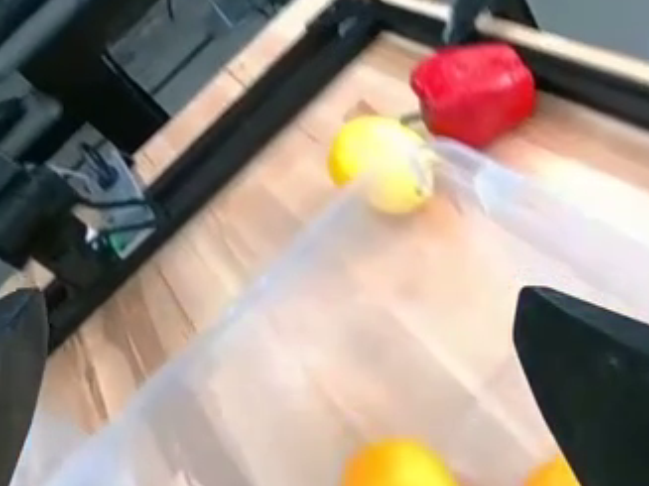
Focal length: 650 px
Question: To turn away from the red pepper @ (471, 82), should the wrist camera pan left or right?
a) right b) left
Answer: b

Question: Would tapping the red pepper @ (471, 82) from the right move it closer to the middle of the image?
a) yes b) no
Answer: a

